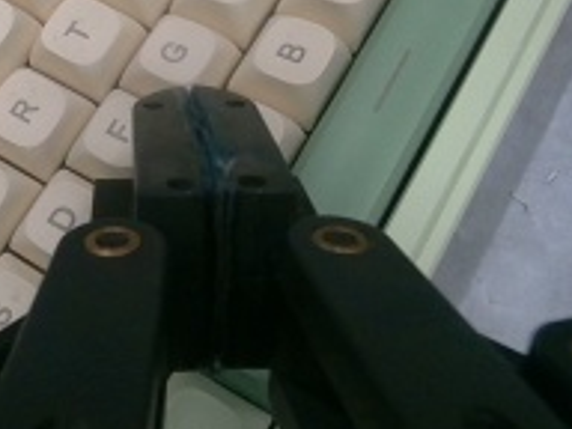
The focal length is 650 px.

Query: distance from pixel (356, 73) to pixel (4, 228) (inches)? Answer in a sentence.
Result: The distance separating pixel (356, 73) and pixel (4, 228) is roughly 2.8 inches.
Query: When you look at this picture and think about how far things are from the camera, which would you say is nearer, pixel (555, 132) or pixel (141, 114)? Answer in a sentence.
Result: Pixel (555, 132) and pixel (141, 114) differ in depth, and the closer of them is pixel (141, 114).
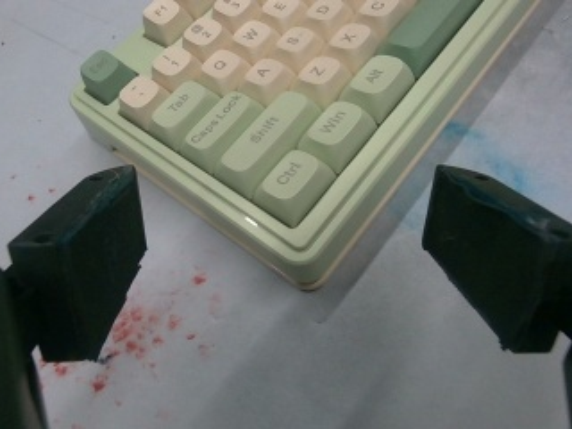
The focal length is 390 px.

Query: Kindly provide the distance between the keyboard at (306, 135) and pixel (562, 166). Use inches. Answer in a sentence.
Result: A straight line from the keyboard at (306, 135) to pixel (562, 166) would be 3.4 inches long.
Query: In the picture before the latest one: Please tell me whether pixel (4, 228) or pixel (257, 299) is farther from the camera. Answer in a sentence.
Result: Between pixel (257, 299) and pixel (4, 228), the one that lies farther from the camera is pixel (4, 228).
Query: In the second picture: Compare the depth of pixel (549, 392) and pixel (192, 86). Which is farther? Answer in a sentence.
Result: Between pixel (549, 392) and pixel (192, 86), the one lying at greater depth is pixel (192, 86).
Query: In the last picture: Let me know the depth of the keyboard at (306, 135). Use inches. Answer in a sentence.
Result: Along the camera's viewing axis, the keyboard at (306, 135) is 5.0 inches out.
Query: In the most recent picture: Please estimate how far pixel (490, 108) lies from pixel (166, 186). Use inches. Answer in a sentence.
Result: A string stretched from pixel (490, 108) to pixel (166, 186) would measure 5.1 inches.
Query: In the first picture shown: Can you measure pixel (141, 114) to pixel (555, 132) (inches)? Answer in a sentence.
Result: distance from pixel (141, 114) to pixel (555, 132) is roughly 3.6 inches
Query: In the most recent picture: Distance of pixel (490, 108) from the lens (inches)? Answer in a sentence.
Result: From the lens, pixel (490, 108) is about 5.9 inches away.
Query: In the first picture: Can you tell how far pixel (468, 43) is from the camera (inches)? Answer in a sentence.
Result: The z-distance from the camera to pixel (468, 43) is 4.9 inches.
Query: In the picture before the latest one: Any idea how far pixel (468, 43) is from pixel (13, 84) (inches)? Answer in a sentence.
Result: The vector from pixel (468, 43) to pixel (13, 84) has a length of 3.3 inches.
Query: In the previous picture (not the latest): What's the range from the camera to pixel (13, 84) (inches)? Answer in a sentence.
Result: Pixel (13, 84) lies at roughly 4.5 inches from the camera.
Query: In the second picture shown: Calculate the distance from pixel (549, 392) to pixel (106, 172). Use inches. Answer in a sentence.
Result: Measured in 3D, the distance from pixel (549, 392) to pixel (106, 172) is 5.0 inches.
